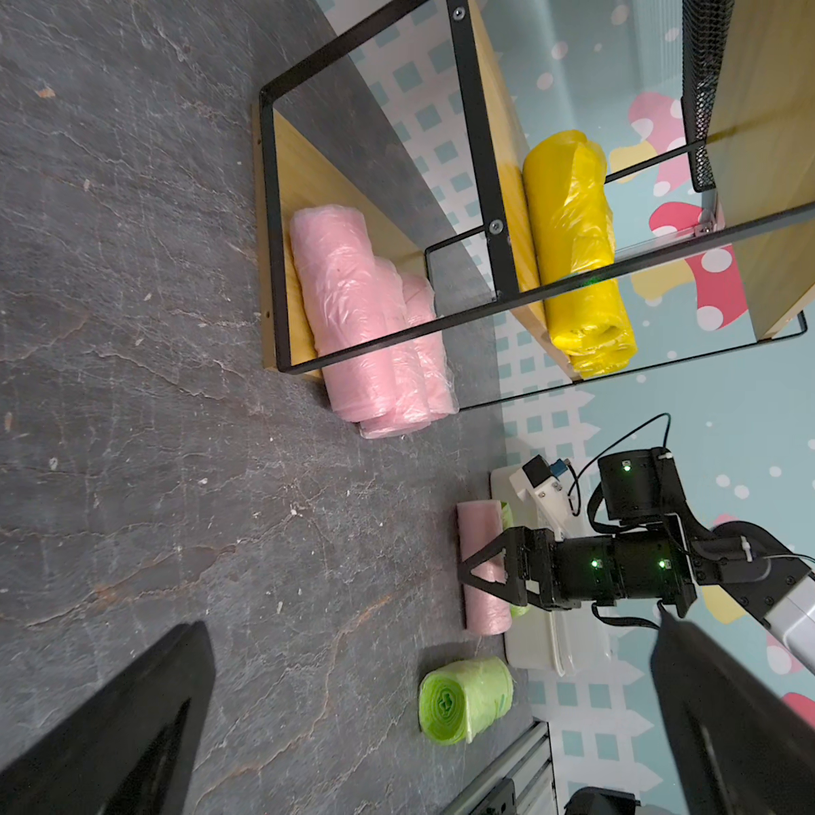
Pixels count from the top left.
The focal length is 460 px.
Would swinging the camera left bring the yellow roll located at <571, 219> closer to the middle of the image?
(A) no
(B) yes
(A) no
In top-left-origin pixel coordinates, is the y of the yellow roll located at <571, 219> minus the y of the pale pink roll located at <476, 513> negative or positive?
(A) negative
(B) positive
(A) negative
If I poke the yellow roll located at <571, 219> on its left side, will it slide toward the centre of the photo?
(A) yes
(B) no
(B) no
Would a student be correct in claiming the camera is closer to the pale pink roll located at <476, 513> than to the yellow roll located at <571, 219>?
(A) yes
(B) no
(B) no
